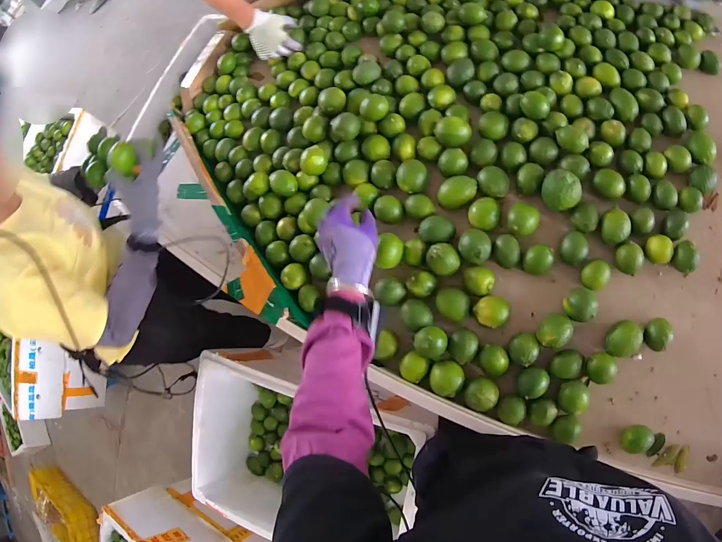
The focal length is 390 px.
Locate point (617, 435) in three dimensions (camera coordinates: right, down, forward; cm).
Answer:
(40.5, 28.8, 49.4)

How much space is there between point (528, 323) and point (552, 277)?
86mm

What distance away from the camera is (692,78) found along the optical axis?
1.653ft

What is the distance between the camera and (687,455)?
434mm

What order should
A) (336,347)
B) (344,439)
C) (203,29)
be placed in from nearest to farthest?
(344,439)
(336,347)
(203,29)

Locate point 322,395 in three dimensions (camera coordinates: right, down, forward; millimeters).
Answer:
(-46, 138, 416)

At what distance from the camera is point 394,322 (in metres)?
0.640

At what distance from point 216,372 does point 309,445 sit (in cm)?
61.5

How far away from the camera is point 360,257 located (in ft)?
1.667

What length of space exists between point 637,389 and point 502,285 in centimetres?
30.0

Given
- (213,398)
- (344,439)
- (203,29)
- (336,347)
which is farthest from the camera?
(203,29)

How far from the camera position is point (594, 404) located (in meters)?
0.520

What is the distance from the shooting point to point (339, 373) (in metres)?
0.440

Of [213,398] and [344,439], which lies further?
[213,398]

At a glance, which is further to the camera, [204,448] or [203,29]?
[203,29]

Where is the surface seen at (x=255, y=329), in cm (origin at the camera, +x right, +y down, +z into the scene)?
(-50.5, 27.7, 177.5)

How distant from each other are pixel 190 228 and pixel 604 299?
0.901 metres

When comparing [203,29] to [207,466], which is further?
[203,29]

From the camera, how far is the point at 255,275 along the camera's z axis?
0.689m

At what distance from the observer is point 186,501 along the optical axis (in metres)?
1.127

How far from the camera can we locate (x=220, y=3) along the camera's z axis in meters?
0.748

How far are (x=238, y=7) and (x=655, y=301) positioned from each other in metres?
1.101

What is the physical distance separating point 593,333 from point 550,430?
6.98 inches
